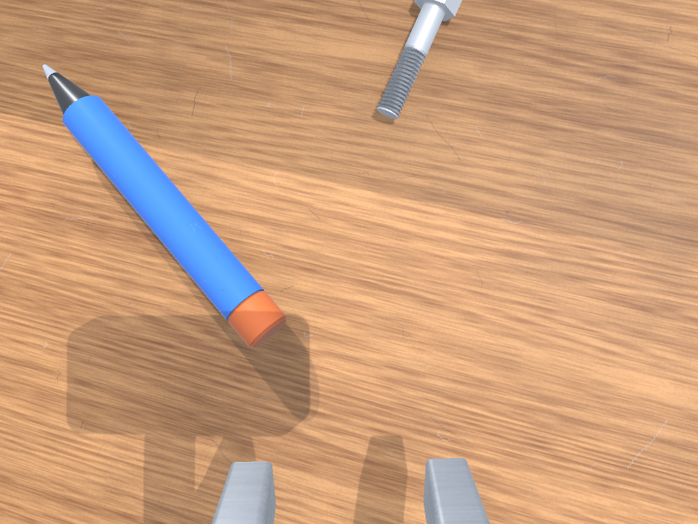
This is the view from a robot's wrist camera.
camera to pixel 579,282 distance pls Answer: 19.0 cm
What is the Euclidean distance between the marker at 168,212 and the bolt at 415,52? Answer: 9.5 cm
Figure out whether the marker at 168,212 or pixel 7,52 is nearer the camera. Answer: The marker at 168,212
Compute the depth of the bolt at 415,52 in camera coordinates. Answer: 19.2 cm
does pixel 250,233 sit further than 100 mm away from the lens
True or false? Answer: True
